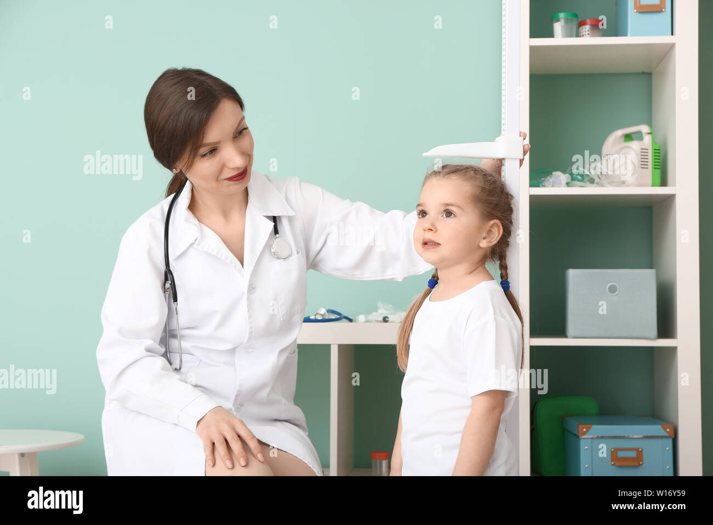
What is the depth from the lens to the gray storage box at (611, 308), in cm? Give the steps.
Edge pixels: (565, 304), (656, 304)
Actual size parallel to the image plane ≈ 28.1 cm
Size in the image = 656 - 565 = 91 px
Focal length ≈ 640 px
Distance = focal length × actual size / size in the image = 640 × 28.1 / 91 = 197.6 cm
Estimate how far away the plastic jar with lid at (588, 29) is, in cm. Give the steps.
Edge pixels: (577, 29), (602, 29)
Actual size parallel to the image plane ≈ 8.0 cm
Size in the image = 602 - 577 = 25 px
Distance = focal length × actual size / size in the image = 640 × 8.0 / 25 = 204.8 cm
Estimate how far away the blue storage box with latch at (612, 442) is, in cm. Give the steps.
Edge pixels: (564, 446), (673, 446)
Actual size parallel to the image plane ≈ 32.3 cm
Size in the image = 673 - 564 = 109 px
Distance = focal length × actual size / size in the image = 640 × 32.3 / 109 = 189.7 cm
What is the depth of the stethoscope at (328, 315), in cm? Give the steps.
Edge pixels: (303, 320), (353, 319)
Actual size parallel to the image plane ≈ 16.4 cm
Size in the image = √((353 - 303)² + (320 - 319)²) = 50 px
Distance = focal length × actual size / size in the image = 640 × 16.4 / 50 = 209.9 cm
